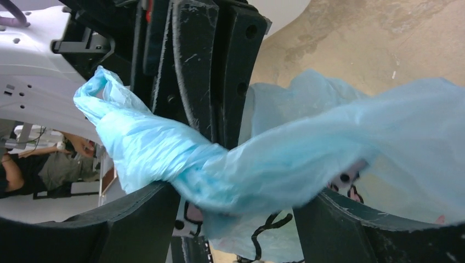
Q1. The bag located at 327,131 right of the gripper?
A1. Yes.

Q2. What's the camera's distance to the bag located at 327,131?
A2. 11.2 centimetres.

